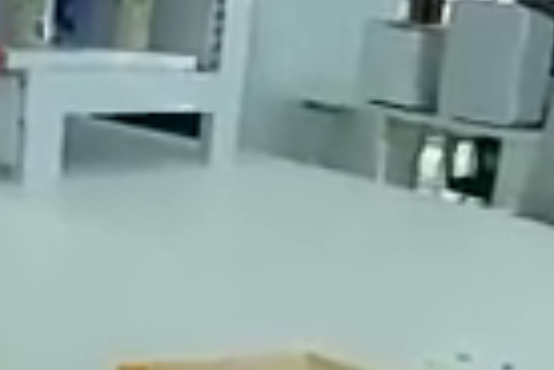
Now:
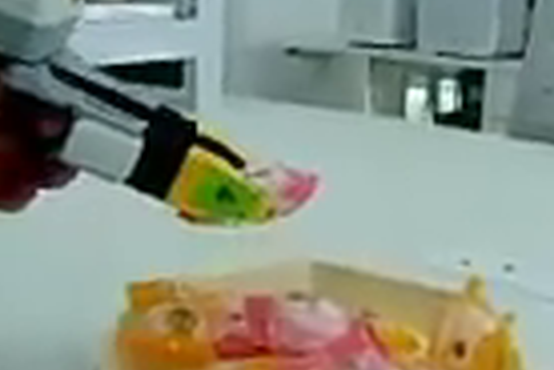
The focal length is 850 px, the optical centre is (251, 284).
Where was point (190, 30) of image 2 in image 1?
[210, 83]
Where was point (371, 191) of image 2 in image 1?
[375, 277]
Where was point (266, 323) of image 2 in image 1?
out of view
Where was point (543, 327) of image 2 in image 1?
out of view
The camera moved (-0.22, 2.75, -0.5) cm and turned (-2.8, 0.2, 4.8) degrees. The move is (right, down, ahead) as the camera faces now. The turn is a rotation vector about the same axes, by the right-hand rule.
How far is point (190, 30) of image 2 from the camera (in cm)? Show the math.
Match in image 1: (210, 83)
Lens distortion: too large to triangulate
Depth ≈ 123.6 cm
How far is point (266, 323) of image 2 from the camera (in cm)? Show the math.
Match in image 1: out of view, so can't triangulate
Depth ≈ 40.4 cm
